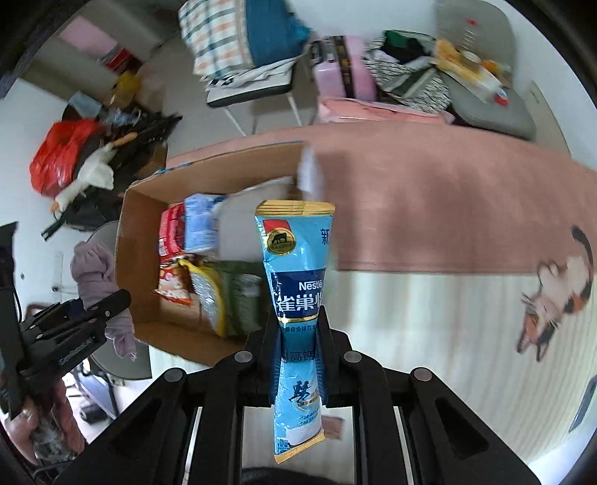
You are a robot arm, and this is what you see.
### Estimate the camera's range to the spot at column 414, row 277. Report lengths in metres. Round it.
It's roughly 0.29 m from the lens.

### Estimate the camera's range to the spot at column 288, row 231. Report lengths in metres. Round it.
It's roughly 0.08 m from the lens.

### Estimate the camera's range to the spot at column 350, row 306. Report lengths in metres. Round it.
It's roughly 0.31 m from the lens.

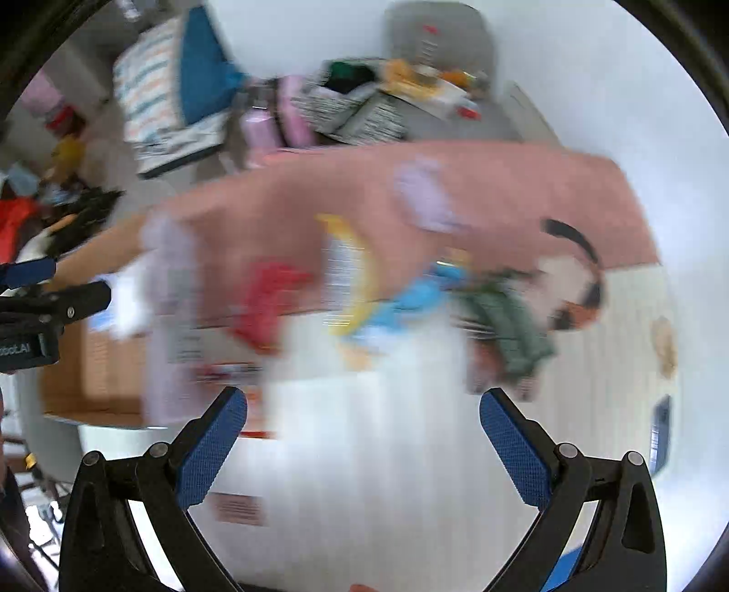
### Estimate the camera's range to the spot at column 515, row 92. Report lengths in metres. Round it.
It's roughly 0.66 m from the lens.

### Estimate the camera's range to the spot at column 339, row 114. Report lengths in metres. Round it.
It's roughly 0.77 m from the lens.

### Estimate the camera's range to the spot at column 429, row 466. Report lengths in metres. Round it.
It's roughly 0.28 m from the lens.

